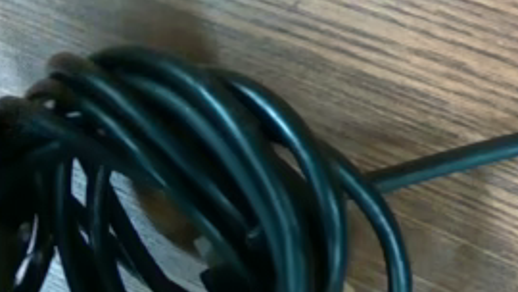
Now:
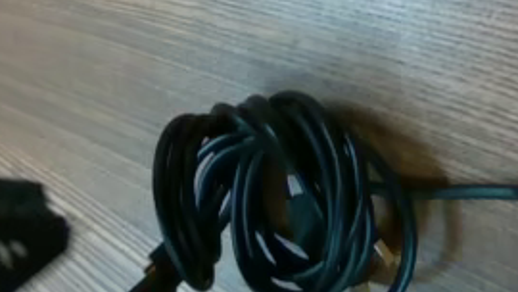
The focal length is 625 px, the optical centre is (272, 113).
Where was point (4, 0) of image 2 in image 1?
out of view
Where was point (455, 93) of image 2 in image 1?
out of view
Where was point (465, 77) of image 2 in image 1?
out of view
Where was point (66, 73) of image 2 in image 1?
out of view
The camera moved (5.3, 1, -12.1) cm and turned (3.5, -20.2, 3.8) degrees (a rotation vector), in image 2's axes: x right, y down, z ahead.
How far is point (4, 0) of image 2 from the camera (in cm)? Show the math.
Match in image 1: out of view, so can't triangulate
Estimated depth ≈ 43.8 cm
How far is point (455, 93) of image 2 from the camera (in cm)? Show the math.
Match in image 1: out of view, so can't triangulate
Estimated depth ≈ 23.4 cm
